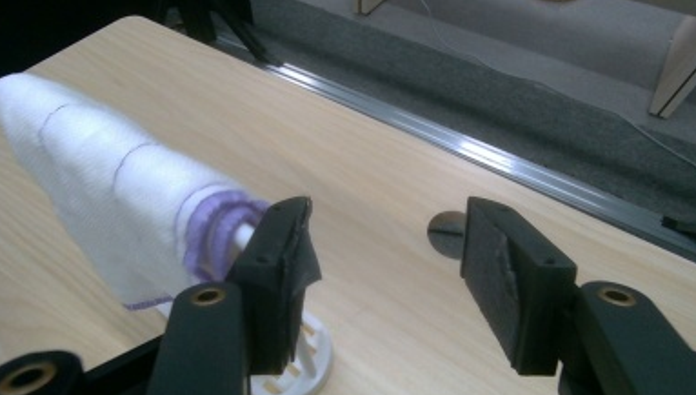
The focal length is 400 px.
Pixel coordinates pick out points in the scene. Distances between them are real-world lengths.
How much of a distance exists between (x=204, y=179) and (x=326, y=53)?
147.4 centimetres

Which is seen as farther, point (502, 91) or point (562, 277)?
point (502, 91)

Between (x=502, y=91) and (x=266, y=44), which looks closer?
(x=502, y=91)

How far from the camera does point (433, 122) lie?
127.0cm

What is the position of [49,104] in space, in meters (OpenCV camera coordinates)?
(-0.121, -0.038, 0.160)

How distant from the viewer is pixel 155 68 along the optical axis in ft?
1.620

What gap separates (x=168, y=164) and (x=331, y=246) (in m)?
0.218

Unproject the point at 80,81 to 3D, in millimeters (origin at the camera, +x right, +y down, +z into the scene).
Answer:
(-327, -142, 482)

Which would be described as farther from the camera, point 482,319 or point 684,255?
point 684,255

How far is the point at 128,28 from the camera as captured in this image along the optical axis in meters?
0.549

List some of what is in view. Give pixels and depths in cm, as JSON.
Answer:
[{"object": "cloth", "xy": [102, 186], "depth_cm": 14.6}]

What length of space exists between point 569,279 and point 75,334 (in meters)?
0.355

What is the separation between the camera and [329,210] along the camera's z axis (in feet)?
1.199

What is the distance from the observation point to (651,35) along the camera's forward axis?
1.550 meters

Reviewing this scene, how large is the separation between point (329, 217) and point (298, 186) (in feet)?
0.155

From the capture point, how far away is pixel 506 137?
4.112 ft

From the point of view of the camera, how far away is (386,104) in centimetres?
131.7

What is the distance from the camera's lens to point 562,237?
1.129 ft
